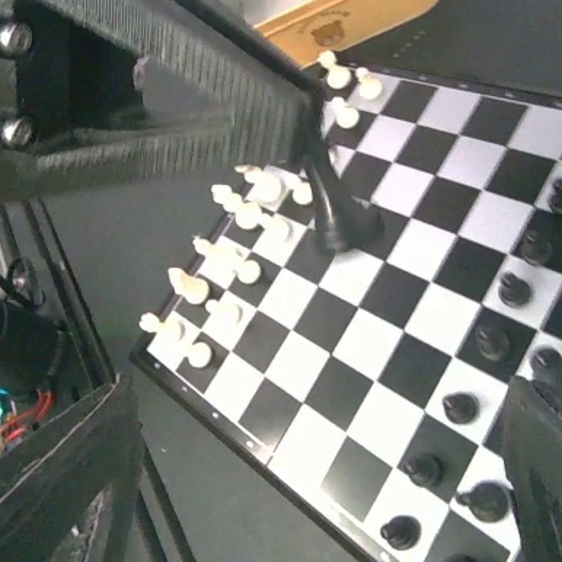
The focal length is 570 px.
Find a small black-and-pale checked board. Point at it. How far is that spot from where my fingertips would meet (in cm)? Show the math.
Where the fingertips would meet: pixel (322, 412), depth ≈ 9.6 cm
Small black-and-pale checked board: pixel (322, 388), depth ≈ 32.2 cm
Ahead = object depth - fingertip depth = 32.2 - 9.6 = 22.6 cm
Right of the fingertips ≈ 0.7 cm
Down from the fingertips ≈ 6.5 cm
Straight-line distance = √(ahead² + right² + down²) = √(22.6² + 0.7² + 6.5²) = 23.5 cm
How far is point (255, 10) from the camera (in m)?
0.566
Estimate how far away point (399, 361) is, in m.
0.307
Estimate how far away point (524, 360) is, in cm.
27.8
